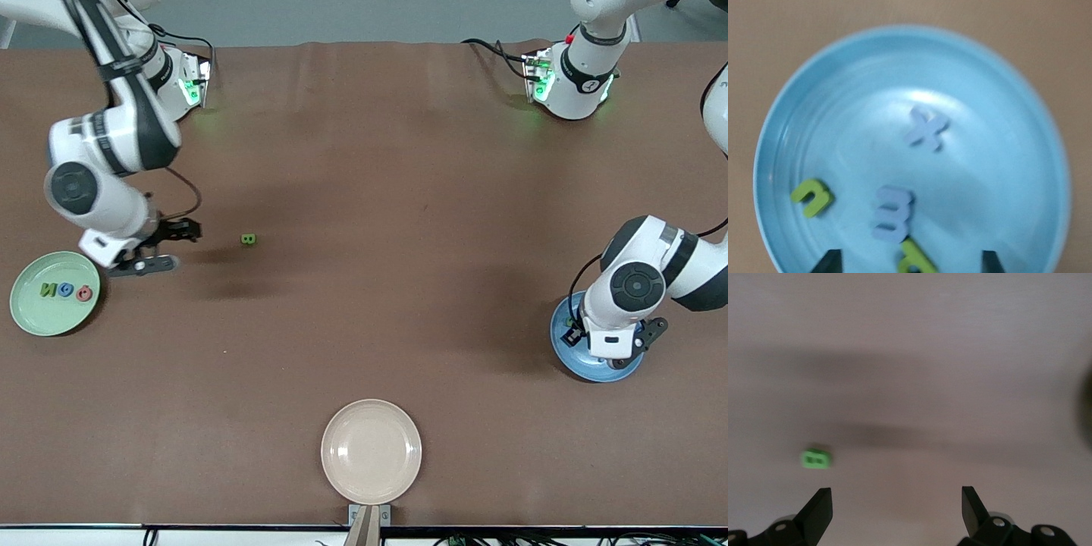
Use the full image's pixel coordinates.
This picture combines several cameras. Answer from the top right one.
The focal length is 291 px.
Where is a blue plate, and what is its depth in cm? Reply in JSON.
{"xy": [987, 204], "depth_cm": 18.2}
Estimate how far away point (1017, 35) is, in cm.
17.6
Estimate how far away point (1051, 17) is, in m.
0.171
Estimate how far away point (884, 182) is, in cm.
19.7
